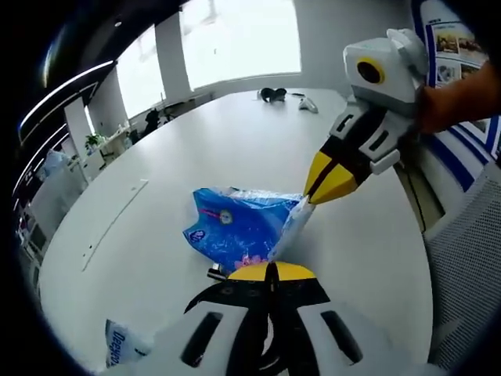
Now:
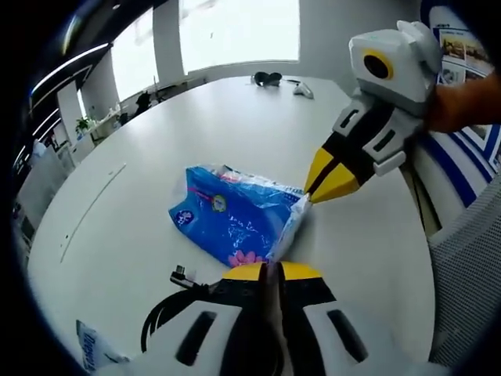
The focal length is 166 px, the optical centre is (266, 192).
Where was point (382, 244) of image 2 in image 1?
[380, 241]
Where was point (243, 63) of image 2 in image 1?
[248, 77]
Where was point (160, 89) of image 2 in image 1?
[167, 106]
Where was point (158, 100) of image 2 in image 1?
[167, 117]
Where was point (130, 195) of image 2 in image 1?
[153, 208]
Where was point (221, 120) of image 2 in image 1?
[232, 138]
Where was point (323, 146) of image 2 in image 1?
moved
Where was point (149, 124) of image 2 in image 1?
[159, 143]
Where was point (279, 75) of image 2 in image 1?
[284, 90]
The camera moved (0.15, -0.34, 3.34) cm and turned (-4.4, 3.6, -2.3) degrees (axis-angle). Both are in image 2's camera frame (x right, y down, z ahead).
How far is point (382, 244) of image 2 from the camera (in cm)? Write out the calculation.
In image 1: (380, 241)
Lens distortion: too large to triangulate
Depth ~ 14.2 cm
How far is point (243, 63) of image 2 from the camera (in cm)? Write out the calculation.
In image 1: (248, 77)
Lens distortion: too large to triangulate
Depth ~ 168.8 cm
